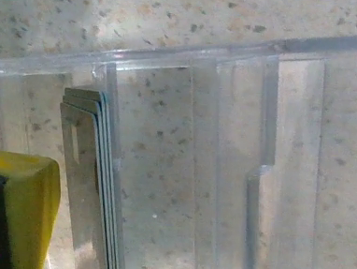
So is pixel (80, 81) further from the camera than 8 cm, would you say? (Y/N)
Answer: Y
Let me know the depth of pixel (16, 98).
Answer: 13.6 cm
From the camera's point of view, is pixel (334, 128) or pixel (34, 244) farther away?
Answer: pixel (334, 128)
What is the distance between pixel (326, 2) and pixel (34, 244), measured point to point?
Answer: 11.2 cm
Estimate the distance from the camera to pixel (271, 34).
Answer: 12.6 cm
Please tell me the depth of pixel (158, 24) as seen from the camera.
Answer: 12.8 cm
What's the depth of pixel (326, 2) in this frame?
Answer: 12.3 cm
